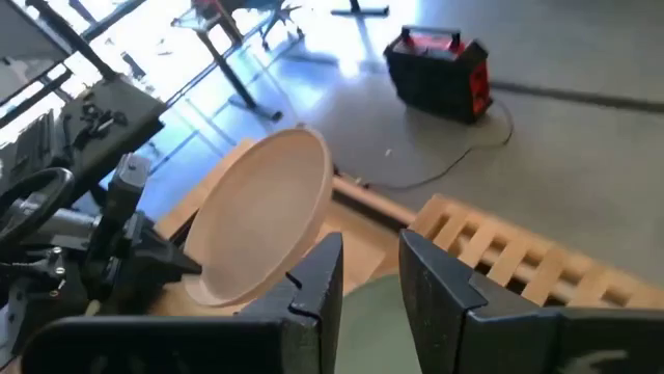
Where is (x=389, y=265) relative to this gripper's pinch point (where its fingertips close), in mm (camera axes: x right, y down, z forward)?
(37, 53, 205)

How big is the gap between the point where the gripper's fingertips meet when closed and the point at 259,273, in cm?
19.8

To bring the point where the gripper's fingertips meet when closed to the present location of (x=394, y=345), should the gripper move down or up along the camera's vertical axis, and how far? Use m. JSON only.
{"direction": "down", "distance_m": 0.105}

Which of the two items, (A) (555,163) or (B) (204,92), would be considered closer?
(A) (555,163)

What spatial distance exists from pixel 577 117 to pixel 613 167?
318 millimetres

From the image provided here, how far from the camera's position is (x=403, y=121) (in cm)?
197.9

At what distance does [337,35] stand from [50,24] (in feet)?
7.931

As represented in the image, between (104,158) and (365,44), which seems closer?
(104,158)

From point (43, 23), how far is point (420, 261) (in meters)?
1.384

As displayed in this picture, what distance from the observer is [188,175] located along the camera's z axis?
8.672 ft

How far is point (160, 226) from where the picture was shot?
778mm

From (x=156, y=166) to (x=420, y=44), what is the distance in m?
2.429

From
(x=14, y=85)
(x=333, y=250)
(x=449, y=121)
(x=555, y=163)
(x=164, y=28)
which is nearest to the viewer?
(x=333, y=250)

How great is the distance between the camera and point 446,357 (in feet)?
0.224

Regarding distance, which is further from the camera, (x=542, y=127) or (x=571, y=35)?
(x=571, y=35)

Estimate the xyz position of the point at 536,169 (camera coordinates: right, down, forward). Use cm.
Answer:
(85.5, -7.9, 143.9)

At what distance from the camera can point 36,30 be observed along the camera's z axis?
0.975 m

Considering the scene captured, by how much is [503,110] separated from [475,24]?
0.943 meters

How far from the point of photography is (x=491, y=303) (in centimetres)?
6.1

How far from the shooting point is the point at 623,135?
4.543 ft

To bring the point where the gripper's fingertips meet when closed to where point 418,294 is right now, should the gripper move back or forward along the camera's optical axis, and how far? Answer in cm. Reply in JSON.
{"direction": "back", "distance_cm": 2.7}

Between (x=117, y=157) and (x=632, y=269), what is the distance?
1.580 meters

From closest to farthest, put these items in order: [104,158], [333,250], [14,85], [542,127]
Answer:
[333,250] < [104,158] < [542,127] < [14,85]

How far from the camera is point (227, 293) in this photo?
29.4 cm

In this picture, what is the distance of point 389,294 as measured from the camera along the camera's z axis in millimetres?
290

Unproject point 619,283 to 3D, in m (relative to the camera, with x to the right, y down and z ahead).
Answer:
(0.195, 0.066, 0.231)

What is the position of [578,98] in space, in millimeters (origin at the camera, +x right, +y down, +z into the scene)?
(1144, -429, 1588)
